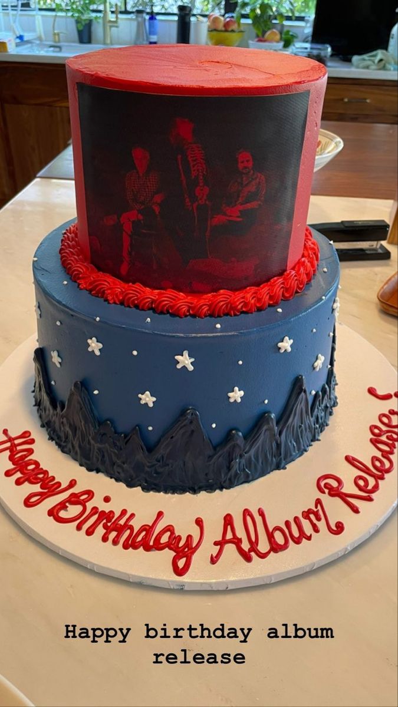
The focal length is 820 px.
I'm checking: the blue bottom tier located at (182, 381) further than 30 centimeters from the camera?
=> yep
I'm checking: the black stapler located at (357, 239) further than 70 centimeters from the camera?
=> yep
I'm checking: the red top tier located at (194, 162) further than 30 centimeters from the camera?
=> yep
